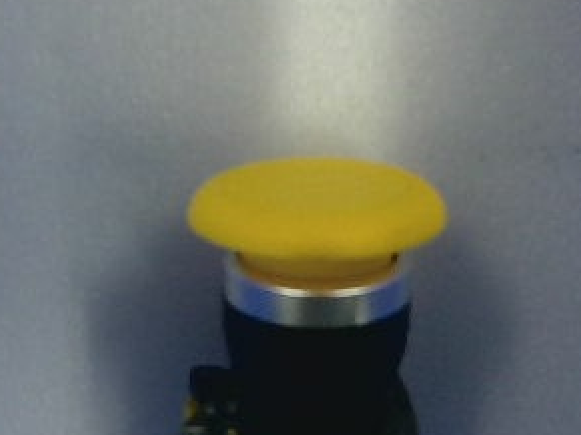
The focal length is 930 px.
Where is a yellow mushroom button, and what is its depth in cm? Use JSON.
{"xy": [302, 218], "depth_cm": 14.3}
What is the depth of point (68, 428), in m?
0.176
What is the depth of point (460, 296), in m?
0.170
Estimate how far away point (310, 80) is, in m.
0.162
